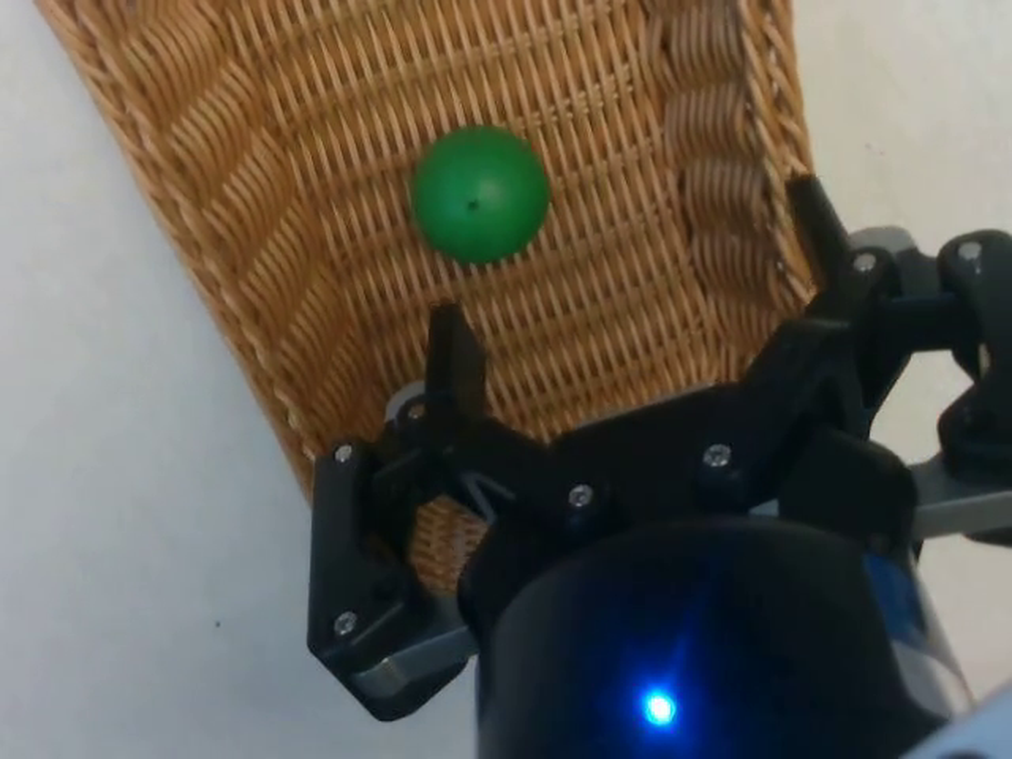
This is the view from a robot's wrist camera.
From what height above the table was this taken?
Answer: Approximately 34.5 cm.
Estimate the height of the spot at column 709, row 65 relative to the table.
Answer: Approximately 3.8 cm.
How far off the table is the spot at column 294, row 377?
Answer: Approximately 5.9 cm.
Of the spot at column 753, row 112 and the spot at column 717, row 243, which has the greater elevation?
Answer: The spot at column 753, row 112.
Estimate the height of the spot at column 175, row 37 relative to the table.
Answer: Approximately 3.9 cm.
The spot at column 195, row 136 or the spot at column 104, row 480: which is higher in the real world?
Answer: The spot at column 195, row 136.
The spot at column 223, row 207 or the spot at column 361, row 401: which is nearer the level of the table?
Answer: The spot at column 361, row 401.
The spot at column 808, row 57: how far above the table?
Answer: Approximately 0.0 cm.
